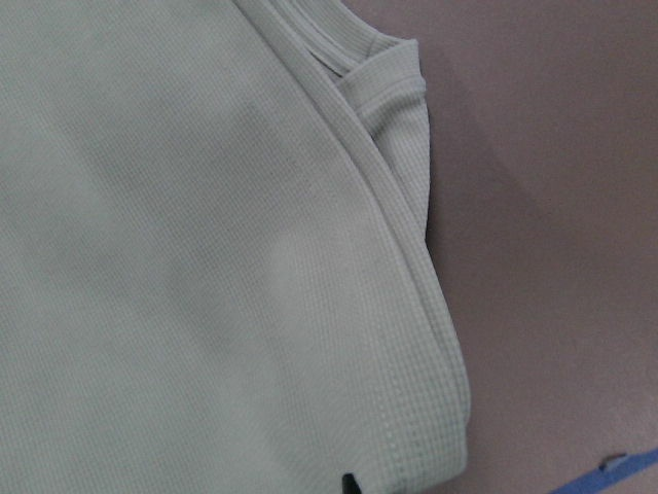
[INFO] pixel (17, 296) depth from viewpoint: 25.0 centimeters.
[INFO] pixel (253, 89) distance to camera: 22.7 centimeters.
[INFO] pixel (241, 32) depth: 23.0 centimeters.
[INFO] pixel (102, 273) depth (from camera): 25.1 centimeters.
